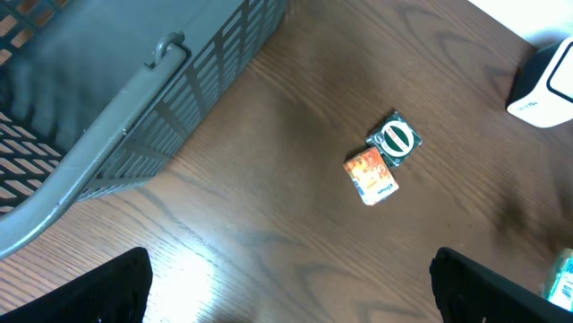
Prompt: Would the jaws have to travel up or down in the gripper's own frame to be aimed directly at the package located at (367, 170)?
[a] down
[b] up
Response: a

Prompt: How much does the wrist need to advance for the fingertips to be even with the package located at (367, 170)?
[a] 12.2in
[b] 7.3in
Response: a

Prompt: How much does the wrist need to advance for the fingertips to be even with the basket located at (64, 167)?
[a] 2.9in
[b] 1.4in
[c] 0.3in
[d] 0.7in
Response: a

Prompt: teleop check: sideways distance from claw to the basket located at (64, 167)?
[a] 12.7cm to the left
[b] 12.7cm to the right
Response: a

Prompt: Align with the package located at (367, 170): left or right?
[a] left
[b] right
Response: b

